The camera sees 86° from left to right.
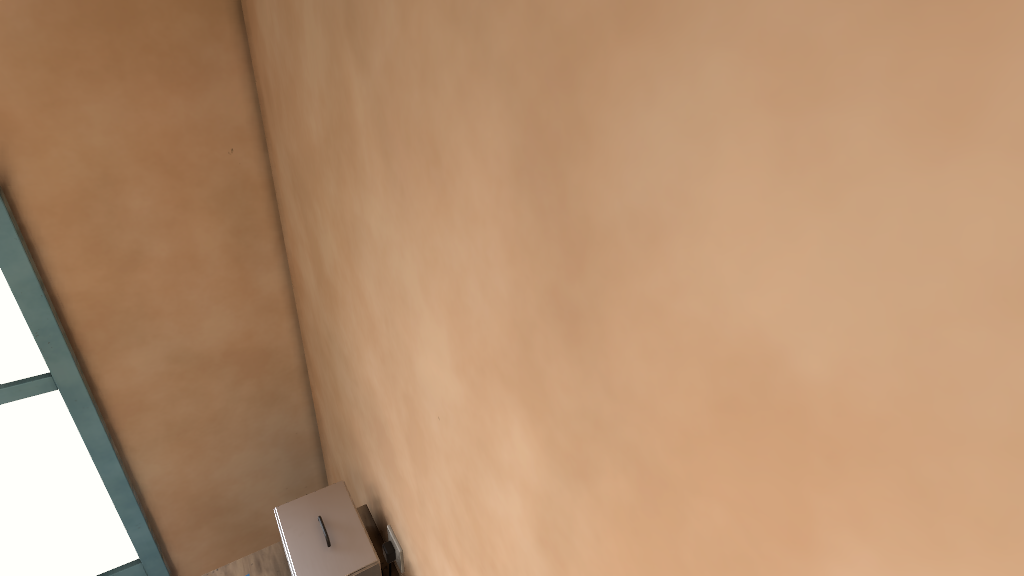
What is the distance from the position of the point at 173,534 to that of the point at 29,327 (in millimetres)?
986

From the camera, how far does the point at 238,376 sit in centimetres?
187.3

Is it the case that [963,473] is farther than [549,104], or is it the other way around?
[549,104]

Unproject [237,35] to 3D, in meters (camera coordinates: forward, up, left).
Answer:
(1.437, 0.664, 0.722)

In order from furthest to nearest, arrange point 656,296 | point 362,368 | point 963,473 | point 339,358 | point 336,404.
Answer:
1. point 336,404
2. point 339,358
3. point 362,368
4. point 656,296
5. point 963,473

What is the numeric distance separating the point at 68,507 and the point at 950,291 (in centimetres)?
231.5

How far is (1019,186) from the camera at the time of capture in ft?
0.647

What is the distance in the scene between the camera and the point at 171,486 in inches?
75.71

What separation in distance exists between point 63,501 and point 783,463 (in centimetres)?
219.4

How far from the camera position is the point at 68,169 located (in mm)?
1373

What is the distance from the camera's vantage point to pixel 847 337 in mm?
264

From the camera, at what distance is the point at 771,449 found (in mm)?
318

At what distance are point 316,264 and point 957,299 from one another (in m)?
1.339

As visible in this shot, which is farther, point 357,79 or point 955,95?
point 357,79

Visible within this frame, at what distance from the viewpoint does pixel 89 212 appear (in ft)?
4.713

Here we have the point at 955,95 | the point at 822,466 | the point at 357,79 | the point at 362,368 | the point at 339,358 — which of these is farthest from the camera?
the point at 339,358

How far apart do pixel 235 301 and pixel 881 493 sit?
182.7cm

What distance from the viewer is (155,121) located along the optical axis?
56.11 inches

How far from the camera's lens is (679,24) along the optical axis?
303 mm

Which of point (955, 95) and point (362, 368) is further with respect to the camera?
point (362, 368)

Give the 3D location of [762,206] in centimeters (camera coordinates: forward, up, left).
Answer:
(28.6, 4.3, -13.1)

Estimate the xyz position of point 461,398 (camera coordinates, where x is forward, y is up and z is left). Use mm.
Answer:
(728, -147, 67)

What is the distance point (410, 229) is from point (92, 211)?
3.931 feet
